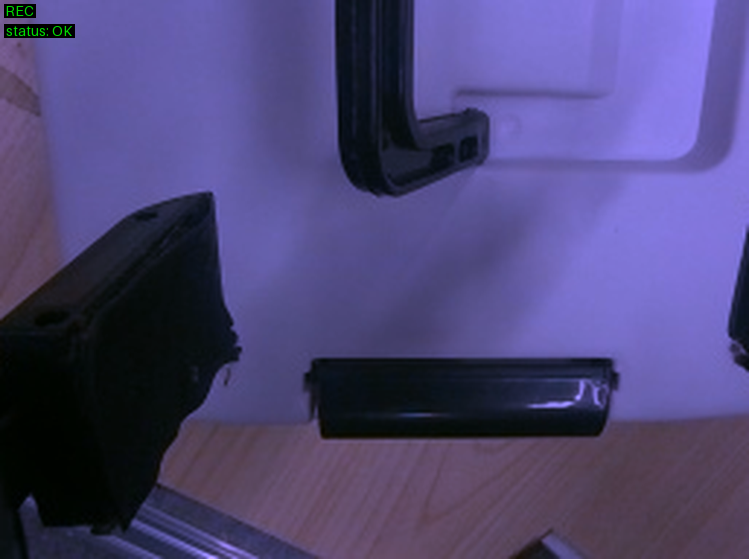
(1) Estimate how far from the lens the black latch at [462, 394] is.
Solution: 14.4 cm.
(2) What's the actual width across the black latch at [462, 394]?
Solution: 1.9 cm.
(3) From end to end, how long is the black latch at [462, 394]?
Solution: 6.8 cm.
